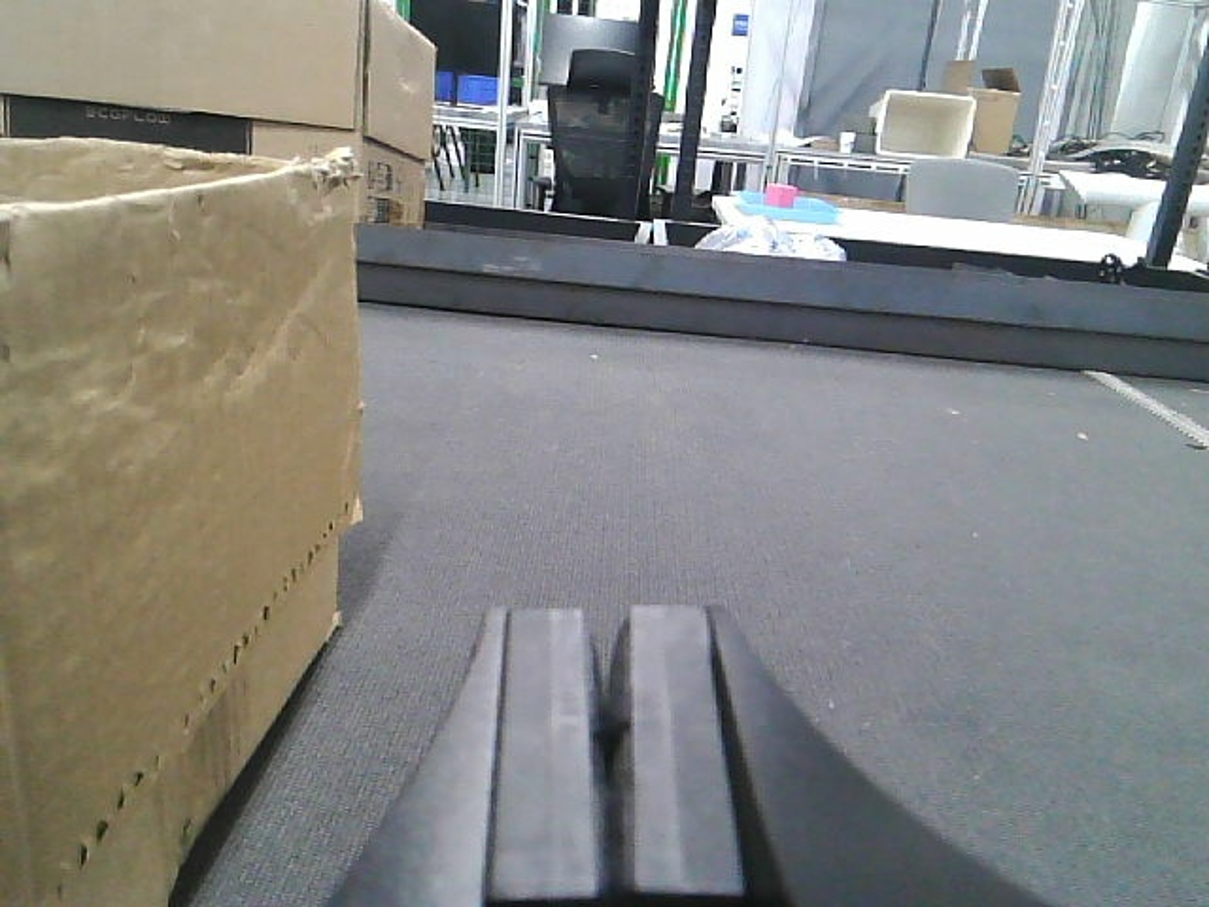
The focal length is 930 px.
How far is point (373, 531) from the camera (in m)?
0.51
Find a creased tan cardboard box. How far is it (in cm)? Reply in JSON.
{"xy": [169, 473], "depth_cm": 23.3}
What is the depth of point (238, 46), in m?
0.88
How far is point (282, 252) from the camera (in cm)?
30.5
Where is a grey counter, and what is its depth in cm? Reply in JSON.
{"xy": [794, 492], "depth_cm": 59.3}
